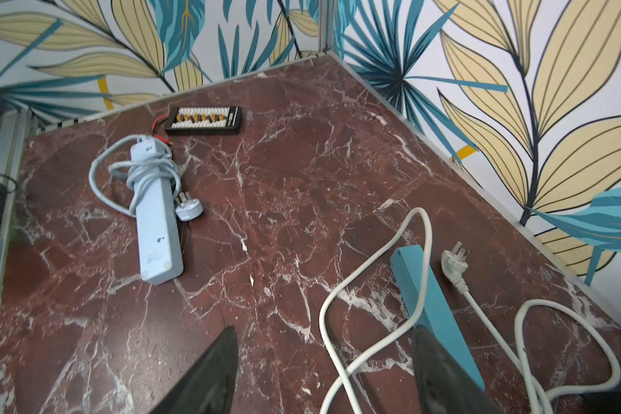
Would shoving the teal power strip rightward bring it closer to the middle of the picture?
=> no
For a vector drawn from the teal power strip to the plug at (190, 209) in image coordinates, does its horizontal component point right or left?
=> left
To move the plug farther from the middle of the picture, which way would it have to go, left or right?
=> left
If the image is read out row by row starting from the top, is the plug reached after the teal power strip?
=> no
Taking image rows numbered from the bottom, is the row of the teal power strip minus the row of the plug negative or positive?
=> negative
